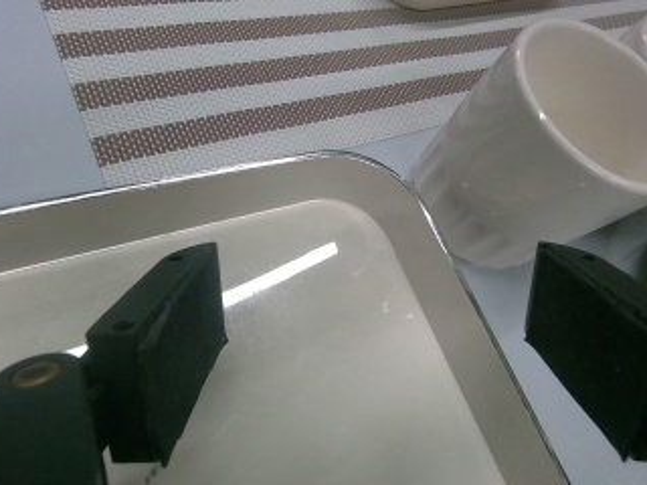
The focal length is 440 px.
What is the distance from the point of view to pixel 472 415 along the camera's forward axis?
0.462 ft

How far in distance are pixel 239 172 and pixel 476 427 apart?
0.361 ft

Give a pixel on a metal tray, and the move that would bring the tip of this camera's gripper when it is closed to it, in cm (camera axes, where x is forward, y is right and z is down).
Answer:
[310, 334], offset (2.5, -1.6, 2.2)

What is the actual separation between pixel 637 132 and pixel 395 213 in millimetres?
83

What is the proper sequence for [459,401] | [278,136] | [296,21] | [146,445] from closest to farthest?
[146,445]
[459,401]
[278,136]
[296,21]

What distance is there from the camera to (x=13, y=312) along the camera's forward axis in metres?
0.116

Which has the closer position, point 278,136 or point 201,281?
point 201,281

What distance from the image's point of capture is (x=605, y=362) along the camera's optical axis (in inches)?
2.89

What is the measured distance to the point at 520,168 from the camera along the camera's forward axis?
0.406 feet

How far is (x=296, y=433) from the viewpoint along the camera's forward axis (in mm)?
126

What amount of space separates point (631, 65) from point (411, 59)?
0.097 m

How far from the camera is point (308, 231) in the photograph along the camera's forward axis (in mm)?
151

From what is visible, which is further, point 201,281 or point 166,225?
point 166,225

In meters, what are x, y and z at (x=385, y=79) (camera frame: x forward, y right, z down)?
(0.199, 0.028, -0.074)

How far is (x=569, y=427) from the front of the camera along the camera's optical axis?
15.6cm

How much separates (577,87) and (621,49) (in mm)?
16

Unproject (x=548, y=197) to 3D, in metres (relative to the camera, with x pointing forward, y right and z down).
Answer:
(0.123, 0.064, -0.013)

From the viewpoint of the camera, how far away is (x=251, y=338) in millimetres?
133
